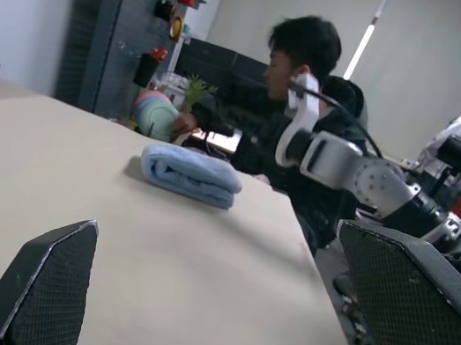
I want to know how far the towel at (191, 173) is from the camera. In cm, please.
Around 51.8 cm.
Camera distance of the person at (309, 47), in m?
Around 0.900 m.
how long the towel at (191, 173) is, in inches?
Around 6.1 in.
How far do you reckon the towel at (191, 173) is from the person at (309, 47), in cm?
Around 61.2 cm.
